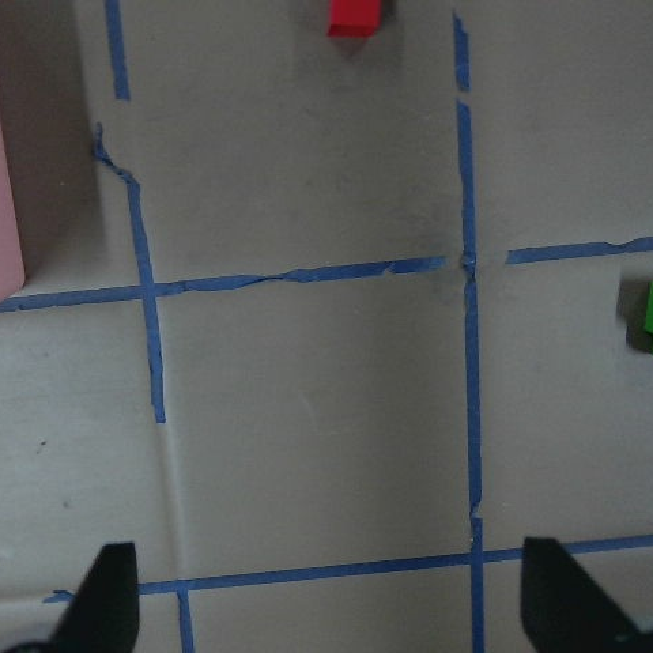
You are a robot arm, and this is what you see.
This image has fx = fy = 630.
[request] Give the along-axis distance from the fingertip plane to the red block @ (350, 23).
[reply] 11 in.
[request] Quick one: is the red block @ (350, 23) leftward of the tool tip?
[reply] No.
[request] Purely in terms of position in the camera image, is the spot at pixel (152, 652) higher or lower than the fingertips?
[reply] Lower.
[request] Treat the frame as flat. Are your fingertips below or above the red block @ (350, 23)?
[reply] Below.
